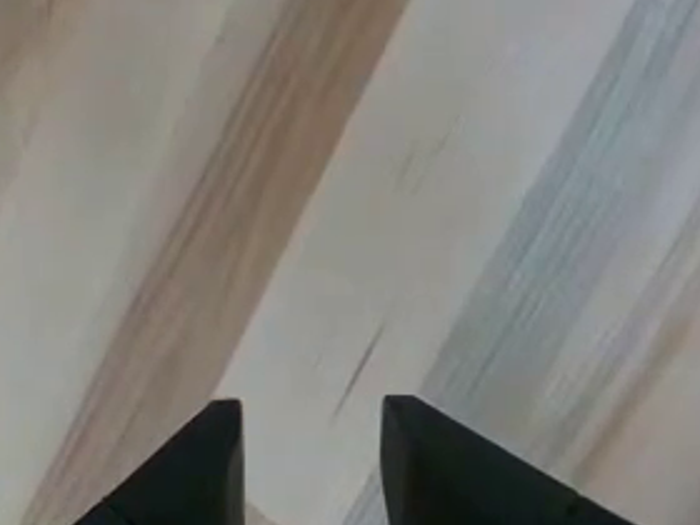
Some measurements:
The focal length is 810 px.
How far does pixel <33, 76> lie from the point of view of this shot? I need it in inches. About 8.9 in.
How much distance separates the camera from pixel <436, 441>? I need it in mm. About 91 mm.
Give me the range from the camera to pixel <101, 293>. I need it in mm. About 215 mm.
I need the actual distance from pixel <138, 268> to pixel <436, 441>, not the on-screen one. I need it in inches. About 5.4 in.
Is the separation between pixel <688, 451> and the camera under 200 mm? Yep.
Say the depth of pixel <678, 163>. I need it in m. About 0.166 m.
